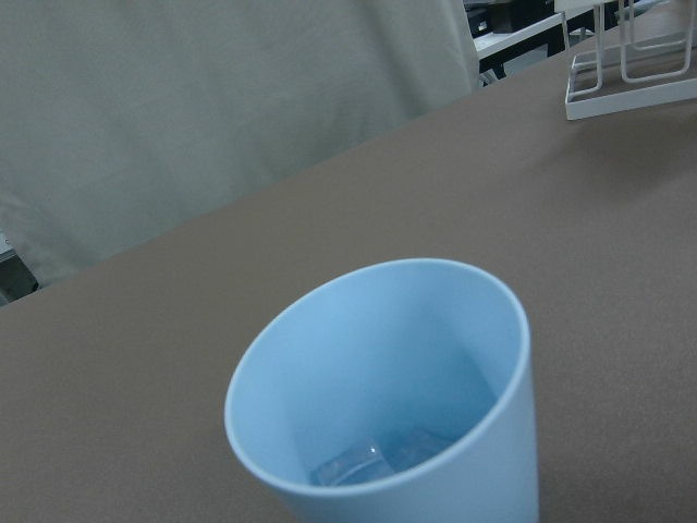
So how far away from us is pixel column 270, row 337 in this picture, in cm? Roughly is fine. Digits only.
15

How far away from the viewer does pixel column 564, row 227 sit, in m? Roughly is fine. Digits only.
0.29

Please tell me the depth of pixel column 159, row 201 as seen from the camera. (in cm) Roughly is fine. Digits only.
105

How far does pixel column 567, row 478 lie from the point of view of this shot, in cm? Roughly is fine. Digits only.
17

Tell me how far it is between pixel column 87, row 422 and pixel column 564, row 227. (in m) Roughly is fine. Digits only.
0.29

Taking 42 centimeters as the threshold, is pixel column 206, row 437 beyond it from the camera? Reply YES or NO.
NO

